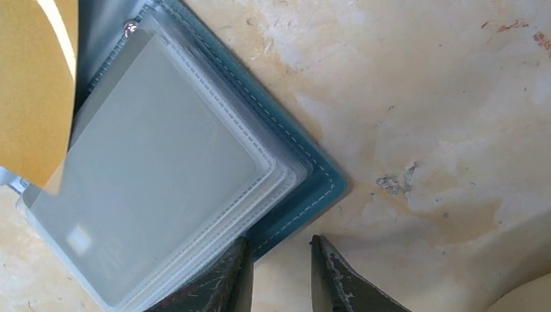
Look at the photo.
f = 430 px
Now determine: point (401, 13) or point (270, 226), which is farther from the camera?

point (270, 226)

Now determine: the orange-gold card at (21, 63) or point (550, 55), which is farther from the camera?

orange-gold card at (21, 63)

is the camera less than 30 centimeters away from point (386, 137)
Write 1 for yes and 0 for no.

1

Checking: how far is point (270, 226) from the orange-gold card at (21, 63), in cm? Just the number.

9.1

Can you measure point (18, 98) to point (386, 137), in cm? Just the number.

11.5

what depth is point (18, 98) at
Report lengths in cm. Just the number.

13.9

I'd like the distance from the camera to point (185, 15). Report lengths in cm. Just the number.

12.8

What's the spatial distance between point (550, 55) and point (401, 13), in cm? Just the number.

4.0

